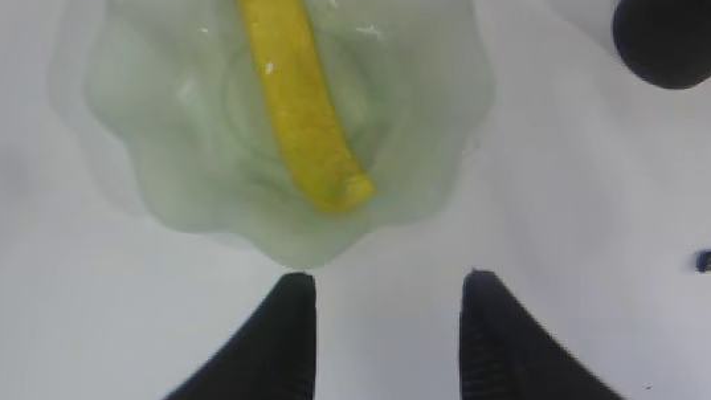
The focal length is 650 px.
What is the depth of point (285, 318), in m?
0.097
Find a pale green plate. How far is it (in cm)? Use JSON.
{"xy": [172, 84], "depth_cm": 38.4}
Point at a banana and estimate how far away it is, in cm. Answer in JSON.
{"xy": [326, 170], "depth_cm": 34.1}
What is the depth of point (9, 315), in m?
0.349
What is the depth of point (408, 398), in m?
0.365
